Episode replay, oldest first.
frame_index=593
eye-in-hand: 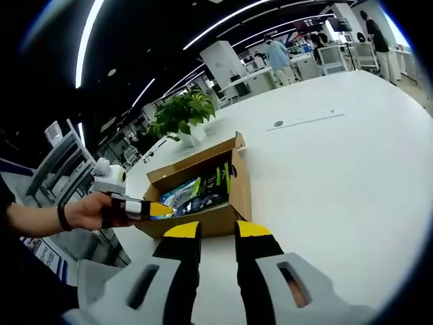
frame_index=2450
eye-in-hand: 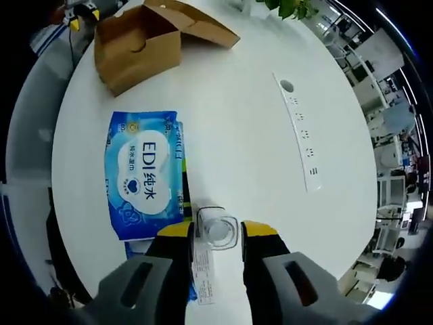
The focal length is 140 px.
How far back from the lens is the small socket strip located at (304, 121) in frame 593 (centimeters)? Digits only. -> 39.5
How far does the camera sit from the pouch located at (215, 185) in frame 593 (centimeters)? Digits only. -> 26.8
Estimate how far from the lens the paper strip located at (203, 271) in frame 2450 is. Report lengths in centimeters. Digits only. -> 13.6
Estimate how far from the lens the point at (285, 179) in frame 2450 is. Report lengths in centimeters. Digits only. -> 24.4
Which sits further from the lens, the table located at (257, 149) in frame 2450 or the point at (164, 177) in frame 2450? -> table located at (257, 149) in frame 2450
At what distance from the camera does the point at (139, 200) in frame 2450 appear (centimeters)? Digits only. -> 15.7
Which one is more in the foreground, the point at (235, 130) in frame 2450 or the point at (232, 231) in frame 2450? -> point at (232, 231) in frame 2450
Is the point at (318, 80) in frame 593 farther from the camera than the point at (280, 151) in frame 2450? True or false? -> True
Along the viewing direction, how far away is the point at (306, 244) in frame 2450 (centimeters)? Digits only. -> 23.1
